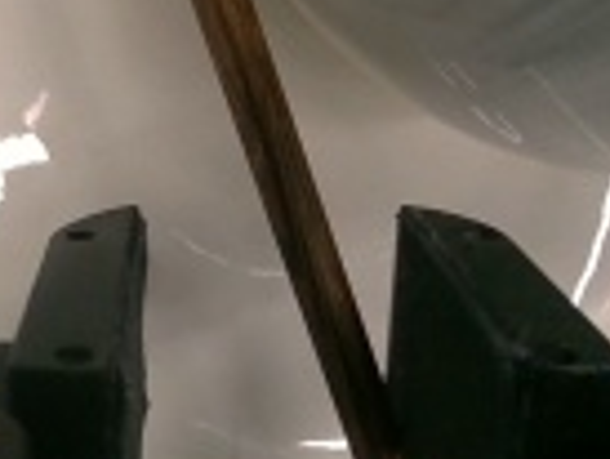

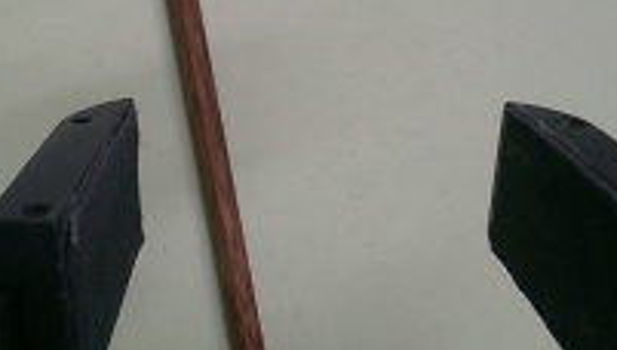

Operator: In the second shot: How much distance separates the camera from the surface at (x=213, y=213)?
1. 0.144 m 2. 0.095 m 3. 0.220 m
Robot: 1.
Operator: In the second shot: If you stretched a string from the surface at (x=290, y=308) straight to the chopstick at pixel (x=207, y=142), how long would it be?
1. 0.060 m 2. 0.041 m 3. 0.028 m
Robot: 2.
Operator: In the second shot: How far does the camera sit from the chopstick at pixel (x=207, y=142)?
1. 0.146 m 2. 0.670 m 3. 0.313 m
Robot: 1.
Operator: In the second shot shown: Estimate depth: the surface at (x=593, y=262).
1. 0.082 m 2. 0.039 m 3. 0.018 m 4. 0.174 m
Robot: 1.
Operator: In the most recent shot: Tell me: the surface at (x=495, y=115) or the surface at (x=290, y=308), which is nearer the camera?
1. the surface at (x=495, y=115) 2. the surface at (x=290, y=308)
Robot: 2.
